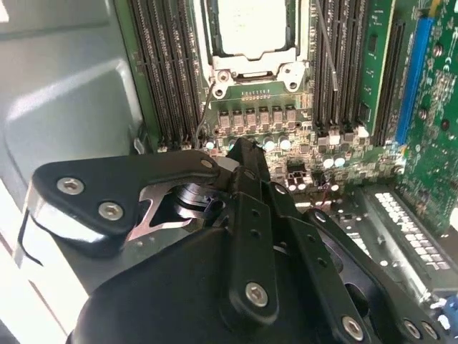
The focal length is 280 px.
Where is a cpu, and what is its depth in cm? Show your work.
Location: (250, 27)
Edges: (219, 29), (285, 29)
Apparent span = 285 - 219 = 66 px
Actual span: about 4.5 cm
Distance = focal length * actual span / apparent span = 280 * 4.5 / 66 = 19.1 cm
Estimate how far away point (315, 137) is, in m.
0.234
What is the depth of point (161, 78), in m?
0.211
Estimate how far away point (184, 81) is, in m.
0.215
